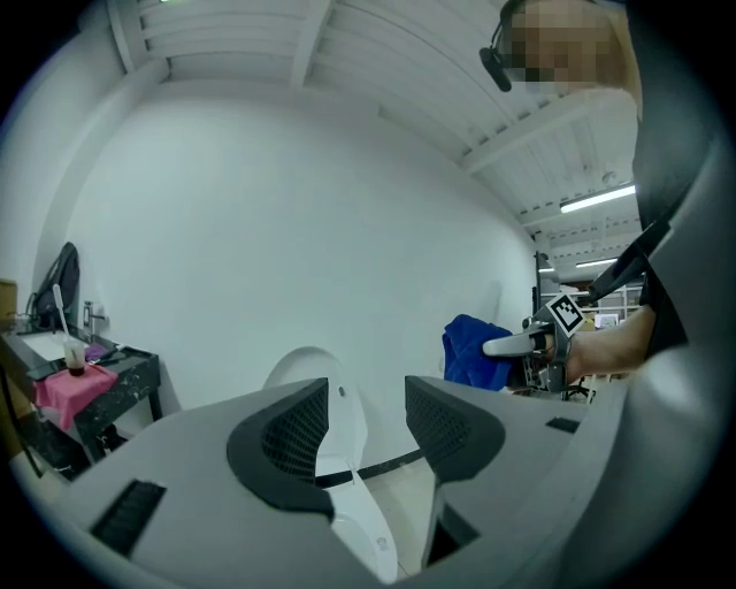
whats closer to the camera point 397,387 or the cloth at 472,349 Checking point 397,387 against the cloth at 472,349, the one with less depth is the cloth at 472,349.
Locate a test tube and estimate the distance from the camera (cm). I can't find the test tube in this picture.
